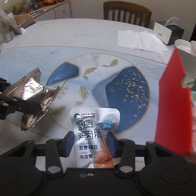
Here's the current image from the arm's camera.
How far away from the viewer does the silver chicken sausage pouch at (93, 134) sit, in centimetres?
Maybe 13.9cm.
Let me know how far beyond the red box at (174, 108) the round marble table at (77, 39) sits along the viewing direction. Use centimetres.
24.7cm behind.
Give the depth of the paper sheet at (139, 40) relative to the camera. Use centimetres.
The depth is 40.3cm.
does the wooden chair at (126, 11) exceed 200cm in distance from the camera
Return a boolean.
false
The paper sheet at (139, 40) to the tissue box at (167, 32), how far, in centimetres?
About 13.0cm, straight-line.
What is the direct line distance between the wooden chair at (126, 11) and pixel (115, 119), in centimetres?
That's roughly 118.7cm.
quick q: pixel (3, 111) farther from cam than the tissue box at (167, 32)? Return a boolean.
false
